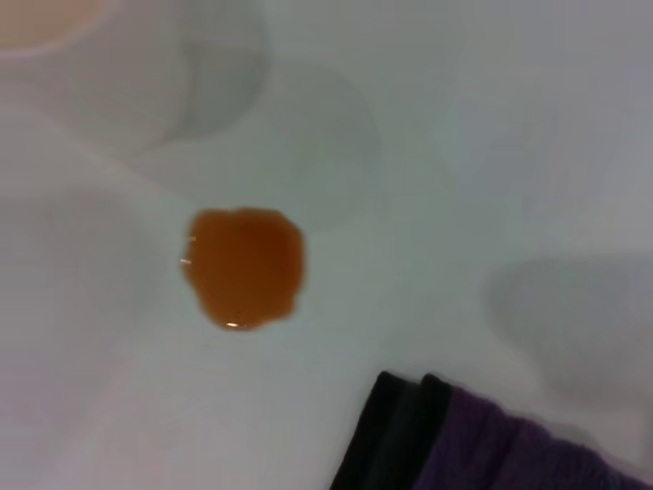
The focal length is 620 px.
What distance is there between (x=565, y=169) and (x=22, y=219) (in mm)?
221

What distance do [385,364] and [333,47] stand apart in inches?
5.39

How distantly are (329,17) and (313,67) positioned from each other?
2.5cm

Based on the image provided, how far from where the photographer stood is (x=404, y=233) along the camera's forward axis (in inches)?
9.75

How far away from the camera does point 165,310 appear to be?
0.793 ft

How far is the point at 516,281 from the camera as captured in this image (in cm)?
24.2

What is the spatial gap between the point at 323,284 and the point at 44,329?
109 mm

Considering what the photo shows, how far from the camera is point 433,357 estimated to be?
23.5cm

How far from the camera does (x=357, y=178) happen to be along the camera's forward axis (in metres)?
0.254

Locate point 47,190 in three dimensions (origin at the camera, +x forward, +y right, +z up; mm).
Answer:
(255, -117, 23)

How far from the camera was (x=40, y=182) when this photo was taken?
256 mm

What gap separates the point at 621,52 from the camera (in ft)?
0.866

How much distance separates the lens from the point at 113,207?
9.95 inches

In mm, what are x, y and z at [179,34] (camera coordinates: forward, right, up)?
(272, -67, 93)

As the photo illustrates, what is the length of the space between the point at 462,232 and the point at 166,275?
119mm

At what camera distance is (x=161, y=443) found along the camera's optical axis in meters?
0.229

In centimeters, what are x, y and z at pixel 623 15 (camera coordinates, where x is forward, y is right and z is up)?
(26.8, 12.5, 9.9)

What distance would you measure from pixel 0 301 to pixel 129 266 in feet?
0.168
